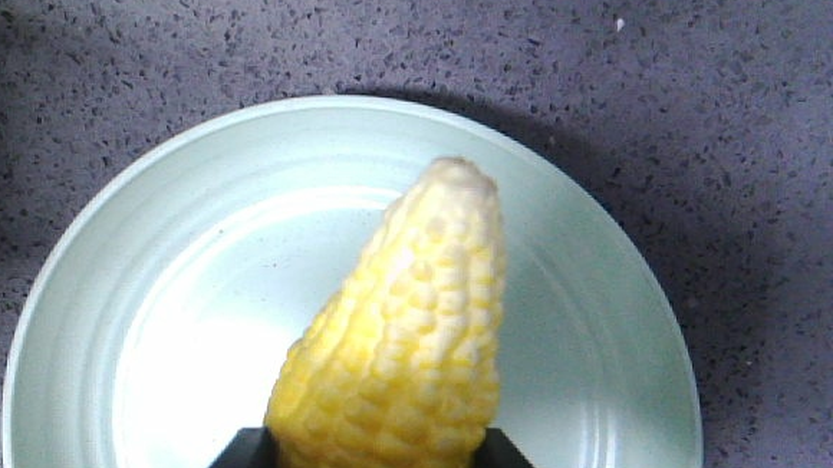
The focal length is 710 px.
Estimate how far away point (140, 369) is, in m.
0.225
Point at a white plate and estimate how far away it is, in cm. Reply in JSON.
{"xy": [170, 300], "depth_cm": 22.1}
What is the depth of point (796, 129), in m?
0.210
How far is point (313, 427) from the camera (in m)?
0.111
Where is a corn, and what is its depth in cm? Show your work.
Pixel: (384, 404)
Edges: (268, 407), (487, 424)
Size in pixels = sqrt((487 - 268)^2 + (424 - 407)^2) = 220 px
Real size: about 3.6 cm
Distance from the camera = focal length * real size / size in pixels = 710 * 3.6 / 220 = 11.6 cm
